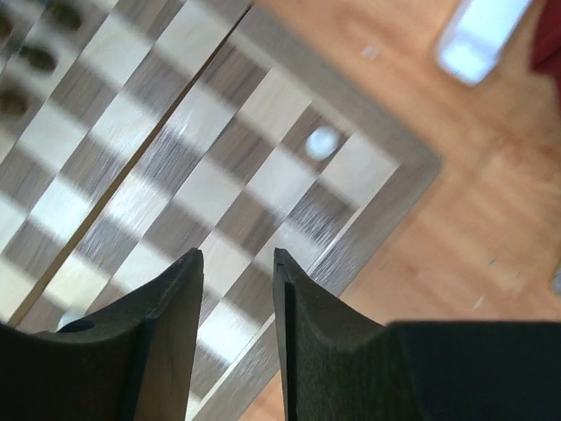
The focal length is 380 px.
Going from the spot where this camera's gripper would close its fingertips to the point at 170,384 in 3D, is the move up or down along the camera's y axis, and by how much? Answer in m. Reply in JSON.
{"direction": "down", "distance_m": 0.021}

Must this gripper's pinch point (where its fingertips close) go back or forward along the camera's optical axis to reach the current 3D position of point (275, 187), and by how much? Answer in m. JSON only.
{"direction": "forward", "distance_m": 0.070}

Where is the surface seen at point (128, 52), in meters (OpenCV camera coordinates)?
(-0.085, -0.088, 0.202)

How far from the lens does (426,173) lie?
224mm

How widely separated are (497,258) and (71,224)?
271 millimetres

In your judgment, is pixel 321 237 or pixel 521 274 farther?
pixel 521 274

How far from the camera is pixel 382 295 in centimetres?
25.7

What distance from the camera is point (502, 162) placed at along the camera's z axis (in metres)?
0.252

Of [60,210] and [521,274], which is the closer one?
[60,210]

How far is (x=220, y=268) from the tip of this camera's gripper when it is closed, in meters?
0.077

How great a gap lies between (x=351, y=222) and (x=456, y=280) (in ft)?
0.302

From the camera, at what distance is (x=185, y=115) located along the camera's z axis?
0.685 ft

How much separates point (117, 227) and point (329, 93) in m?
0.144

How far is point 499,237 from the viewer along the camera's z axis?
25.8cm

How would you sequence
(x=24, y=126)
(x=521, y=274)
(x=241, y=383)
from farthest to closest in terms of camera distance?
(x=521, y=274) > (x=241, y=383) > (x=24, y=126)

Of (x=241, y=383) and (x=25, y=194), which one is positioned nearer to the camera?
(x=25, y=194)

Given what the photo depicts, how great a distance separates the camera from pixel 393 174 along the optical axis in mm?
223

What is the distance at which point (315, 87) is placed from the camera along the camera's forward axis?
0.697ft

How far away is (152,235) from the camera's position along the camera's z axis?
0.215 meters

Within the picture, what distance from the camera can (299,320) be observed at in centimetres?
8.0

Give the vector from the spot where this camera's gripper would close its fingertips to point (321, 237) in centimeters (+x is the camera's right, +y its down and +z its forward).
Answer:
(4.1, -0.3, 7.6)

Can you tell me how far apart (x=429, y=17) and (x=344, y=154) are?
0.345ft

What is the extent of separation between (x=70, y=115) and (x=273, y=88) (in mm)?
116

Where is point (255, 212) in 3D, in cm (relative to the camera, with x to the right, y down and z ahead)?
(-1.5, 0.1, 21.9)

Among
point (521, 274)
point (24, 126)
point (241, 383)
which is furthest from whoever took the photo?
point (521, 274)

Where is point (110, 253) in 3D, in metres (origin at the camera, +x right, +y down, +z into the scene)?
(-0.100, 0.025, 0.214)

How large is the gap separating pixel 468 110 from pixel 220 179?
163 mm
